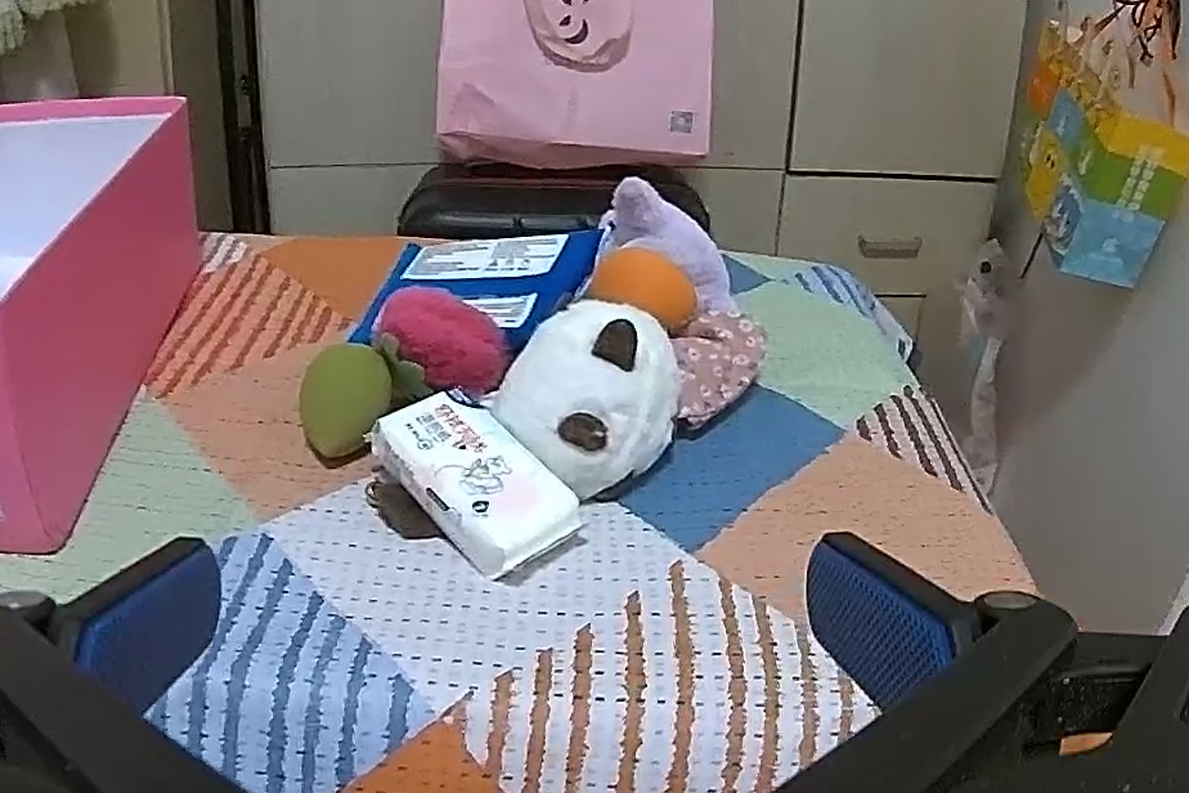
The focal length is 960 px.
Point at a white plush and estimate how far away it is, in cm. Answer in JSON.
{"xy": [596, 420], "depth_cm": 36.1}
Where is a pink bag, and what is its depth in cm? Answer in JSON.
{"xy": [574, 48], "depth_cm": 107.7}
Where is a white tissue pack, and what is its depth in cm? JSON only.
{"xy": [474, 478], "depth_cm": 36.3}
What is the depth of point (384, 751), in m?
0.29
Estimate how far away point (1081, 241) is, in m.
0.89
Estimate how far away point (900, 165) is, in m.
1.28
